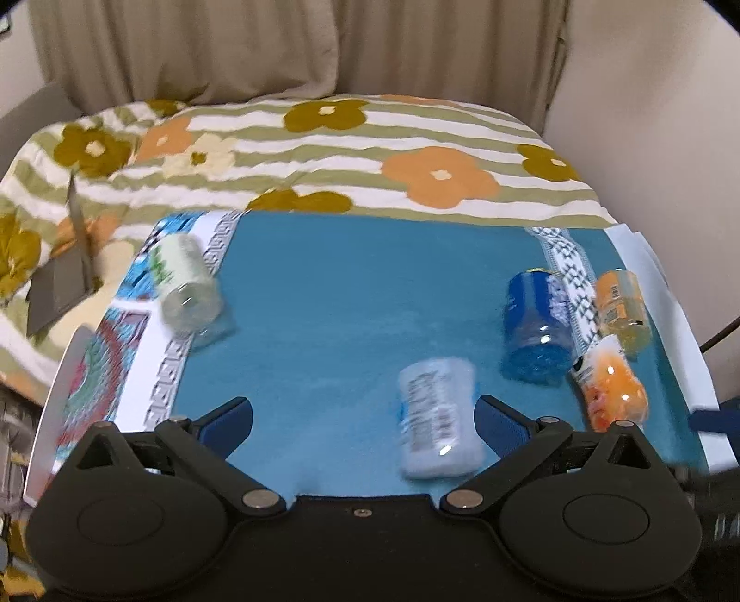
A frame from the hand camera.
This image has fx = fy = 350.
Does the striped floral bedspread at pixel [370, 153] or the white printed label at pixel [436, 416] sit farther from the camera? the striped floral bedspread
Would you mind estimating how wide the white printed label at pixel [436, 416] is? about 3.3 cm
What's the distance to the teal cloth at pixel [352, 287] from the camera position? about 35.0 cm
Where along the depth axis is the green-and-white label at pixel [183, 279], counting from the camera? about 27.3 cm
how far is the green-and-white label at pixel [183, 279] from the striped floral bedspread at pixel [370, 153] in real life about 70.7 cm
